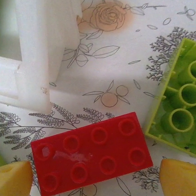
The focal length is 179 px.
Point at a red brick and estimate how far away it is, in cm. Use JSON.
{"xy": [95, 152], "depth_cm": 8.7}
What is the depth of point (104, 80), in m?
0.13
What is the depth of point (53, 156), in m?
0.09
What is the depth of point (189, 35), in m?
0.13
